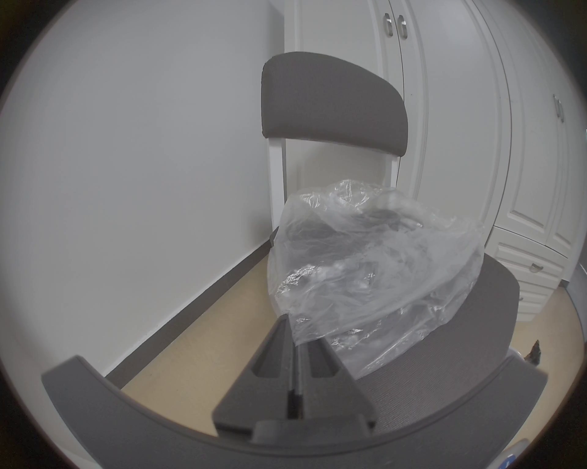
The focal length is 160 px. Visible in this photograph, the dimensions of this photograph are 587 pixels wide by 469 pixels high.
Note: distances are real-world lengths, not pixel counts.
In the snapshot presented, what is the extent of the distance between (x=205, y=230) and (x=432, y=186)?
0.797m

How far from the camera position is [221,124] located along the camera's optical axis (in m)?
0.502

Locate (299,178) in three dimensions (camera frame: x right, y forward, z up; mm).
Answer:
(24, 581, 215)

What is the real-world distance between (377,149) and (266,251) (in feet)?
2.621

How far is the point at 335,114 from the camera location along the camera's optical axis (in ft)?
0.853

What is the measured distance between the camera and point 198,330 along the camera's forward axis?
50.8 cm

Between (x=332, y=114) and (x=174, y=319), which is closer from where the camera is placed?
(x=332, y=114)

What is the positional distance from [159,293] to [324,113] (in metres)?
0.676

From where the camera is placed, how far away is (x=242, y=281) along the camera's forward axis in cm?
77.1

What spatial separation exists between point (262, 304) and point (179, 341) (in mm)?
377

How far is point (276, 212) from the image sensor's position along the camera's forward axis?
1.062ft

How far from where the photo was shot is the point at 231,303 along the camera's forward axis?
2.119 feet

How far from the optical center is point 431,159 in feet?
1.155

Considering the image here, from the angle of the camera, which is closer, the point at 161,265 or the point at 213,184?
the point at 161,265

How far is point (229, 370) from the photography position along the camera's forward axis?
1.283 ft

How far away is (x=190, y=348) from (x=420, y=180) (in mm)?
965

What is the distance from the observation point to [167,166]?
375 millimetres

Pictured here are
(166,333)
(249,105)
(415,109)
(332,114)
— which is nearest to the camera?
(332,114)

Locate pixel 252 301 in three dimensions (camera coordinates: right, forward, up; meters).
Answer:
(-0.183, 0.665, -0.293)

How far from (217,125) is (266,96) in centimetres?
39.7

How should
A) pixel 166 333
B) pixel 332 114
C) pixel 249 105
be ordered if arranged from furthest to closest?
1. pixel 249 105
2. pixel 166 333
3. pixel 332 114

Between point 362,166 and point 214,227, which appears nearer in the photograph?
point 362,166

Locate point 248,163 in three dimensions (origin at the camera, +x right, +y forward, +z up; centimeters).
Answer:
(-21.1, 69.2, 33.7)
